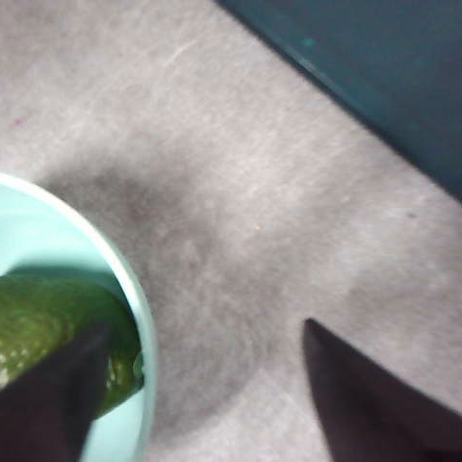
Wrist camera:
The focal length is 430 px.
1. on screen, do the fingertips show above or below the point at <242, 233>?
Below.
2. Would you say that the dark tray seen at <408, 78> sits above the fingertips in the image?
Yes.
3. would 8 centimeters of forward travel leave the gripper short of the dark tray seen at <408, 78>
No.
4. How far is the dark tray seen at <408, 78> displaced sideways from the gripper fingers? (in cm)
Right: 7.4 centimeters.
